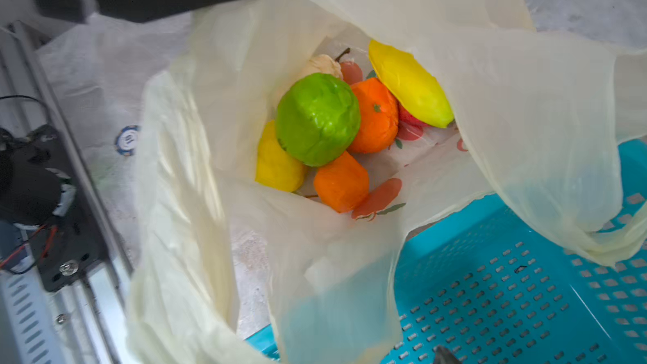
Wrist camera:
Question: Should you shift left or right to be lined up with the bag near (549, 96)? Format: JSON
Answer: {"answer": "right"}

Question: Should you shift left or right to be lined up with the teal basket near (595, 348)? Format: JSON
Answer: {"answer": "right"}

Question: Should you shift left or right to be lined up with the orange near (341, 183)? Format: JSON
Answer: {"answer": "right"}

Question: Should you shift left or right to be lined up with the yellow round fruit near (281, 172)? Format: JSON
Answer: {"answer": "left"}

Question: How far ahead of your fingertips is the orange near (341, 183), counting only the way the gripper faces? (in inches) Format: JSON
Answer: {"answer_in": 7.2}

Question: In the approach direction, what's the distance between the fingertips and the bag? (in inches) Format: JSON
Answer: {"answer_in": 3.6}

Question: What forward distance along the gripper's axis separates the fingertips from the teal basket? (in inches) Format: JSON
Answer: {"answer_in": 4.0}

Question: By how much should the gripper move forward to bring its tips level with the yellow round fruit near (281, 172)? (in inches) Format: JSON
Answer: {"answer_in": 7.2}

